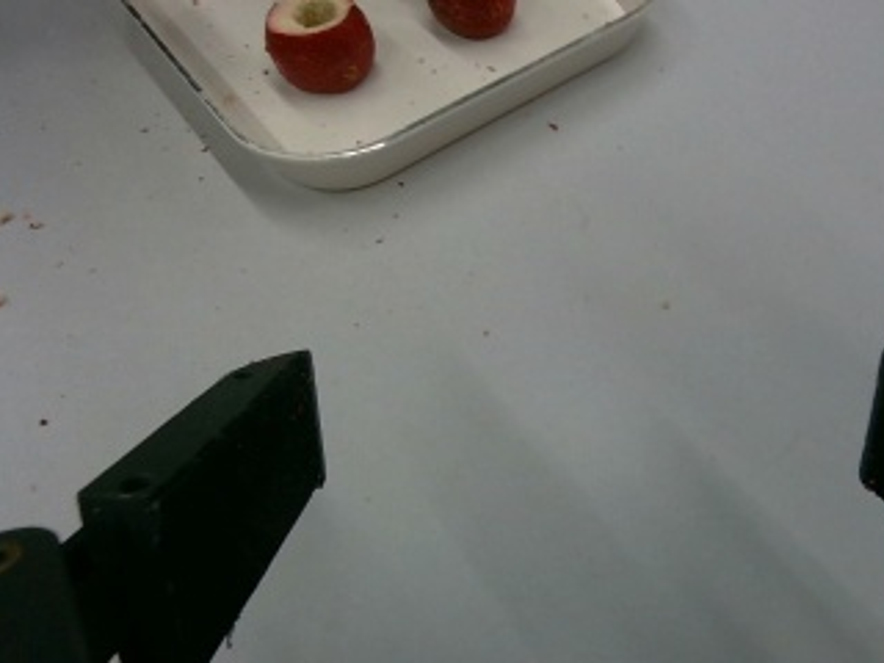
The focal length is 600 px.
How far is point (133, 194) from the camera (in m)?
0.17
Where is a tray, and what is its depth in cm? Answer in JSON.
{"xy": [448, 81], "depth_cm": 19.1}
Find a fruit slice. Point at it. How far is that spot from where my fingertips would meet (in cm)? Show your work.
Where the fingertips would meet: at (582, 365), depth: about 11.2 cm
Fruit slice: at (319, 34), depth: about 16.9 cm
Ahead = object depth - fingertip depth = 16.9 - 11.2 = 5.7 cm
Right of the fingertips: about -7.0 cm
Down from the fingertips: about -9.1 cm
Total distance = sqrt(ahead^2 + right^2 + down^2) = sqrt(5.7^2 + (-7.0)^2 + (-9.1)^2) = 12.8 cm
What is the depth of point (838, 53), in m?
0.21
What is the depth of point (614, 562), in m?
0.12
